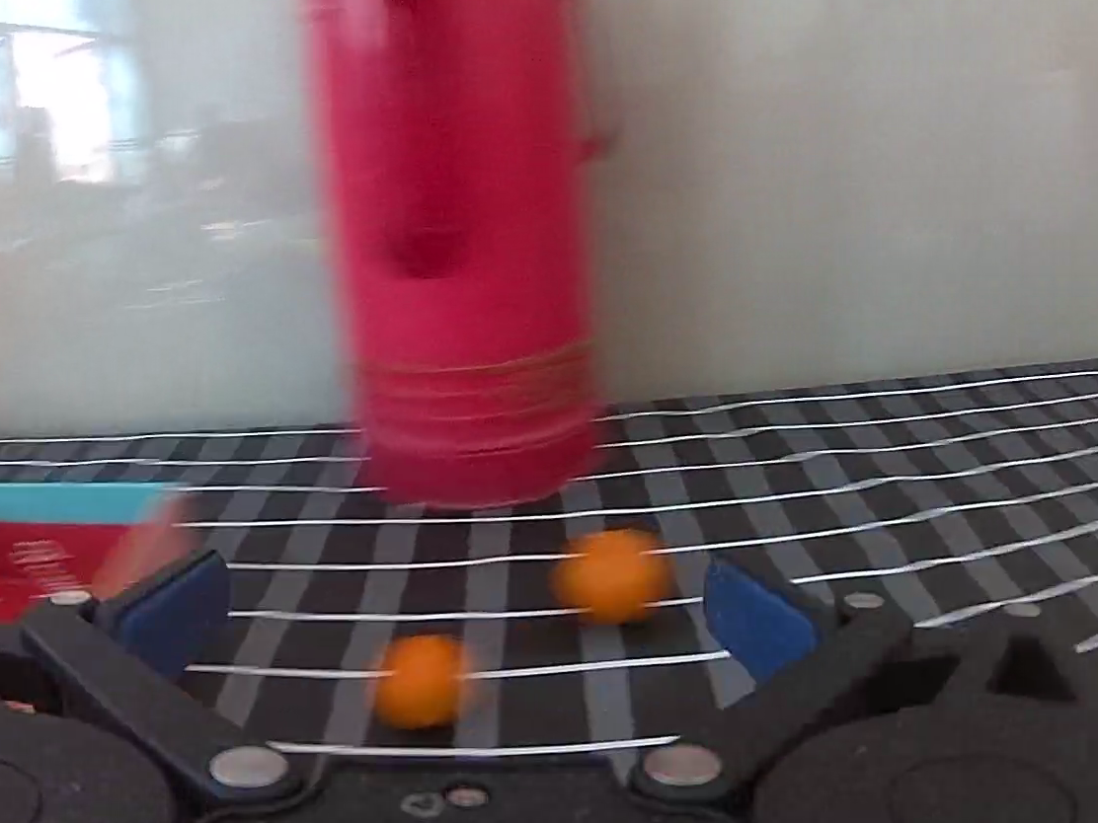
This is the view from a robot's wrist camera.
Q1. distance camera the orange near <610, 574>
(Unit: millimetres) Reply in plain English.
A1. The distance from the camera to the orange near <610, 574> is 271mm.

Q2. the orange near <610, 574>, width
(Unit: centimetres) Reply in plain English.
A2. The estimated width of the orange near <610, 574> is 4.7cm.

